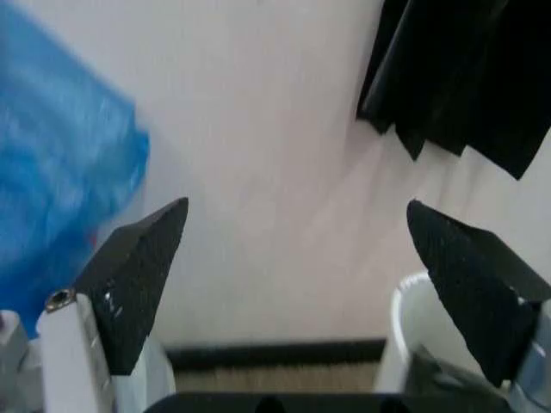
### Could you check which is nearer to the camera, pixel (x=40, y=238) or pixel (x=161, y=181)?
Going with pixel (x=40, y=238).

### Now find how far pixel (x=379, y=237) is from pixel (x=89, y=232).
That's roughly 18.1in.

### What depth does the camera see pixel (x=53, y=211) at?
Around 9.7in.

